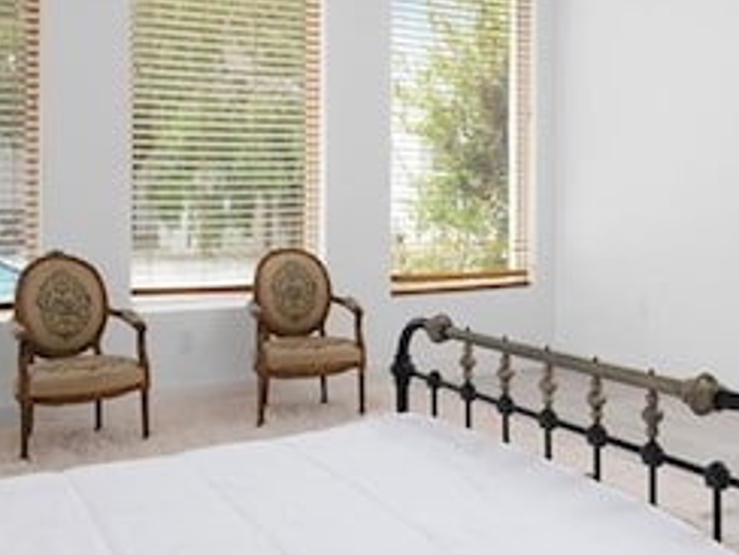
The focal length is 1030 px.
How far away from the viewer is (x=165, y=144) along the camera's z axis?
5.64 m

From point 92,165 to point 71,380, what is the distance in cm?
124

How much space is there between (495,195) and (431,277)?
730mm

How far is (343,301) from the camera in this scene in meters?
5.51

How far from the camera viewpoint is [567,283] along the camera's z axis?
680 cm

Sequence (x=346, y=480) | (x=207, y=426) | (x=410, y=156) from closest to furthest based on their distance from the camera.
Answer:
(x=346, y=480) → (x=207, y=426) → (x=410, y=156)

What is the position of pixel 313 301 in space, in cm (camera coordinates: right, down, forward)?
(-28, 12, 560)

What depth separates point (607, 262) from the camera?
6441mm

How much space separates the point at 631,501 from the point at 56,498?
3.94 feet

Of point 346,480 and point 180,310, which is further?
point 180,310

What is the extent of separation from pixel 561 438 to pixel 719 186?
1843mm

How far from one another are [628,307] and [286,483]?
14.2ft

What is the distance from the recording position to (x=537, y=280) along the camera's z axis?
6821 millimetres

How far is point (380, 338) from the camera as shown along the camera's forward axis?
20.6 ft

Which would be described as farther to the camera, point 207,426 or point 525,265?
point 525,265

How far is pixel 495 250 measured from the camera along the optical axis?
22.2 ft

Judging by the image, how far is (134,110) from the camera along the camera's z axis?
5551mm

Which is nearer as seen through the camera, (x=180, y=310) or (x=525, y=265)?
(x=180, y=310)

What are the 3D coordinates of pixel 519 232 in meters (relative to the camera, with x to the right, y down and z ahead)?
(1.02, -0.31, 6.82)

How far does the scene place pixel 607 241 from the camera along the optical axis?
6.42m

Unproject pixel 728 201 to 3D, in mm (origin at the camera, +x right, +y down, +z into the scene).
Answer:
(2003, -421, 5529)

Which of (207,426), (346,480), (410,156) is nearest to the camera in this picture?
(346,480)

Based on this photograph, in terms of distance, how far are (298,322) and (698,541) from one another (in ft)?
12.5
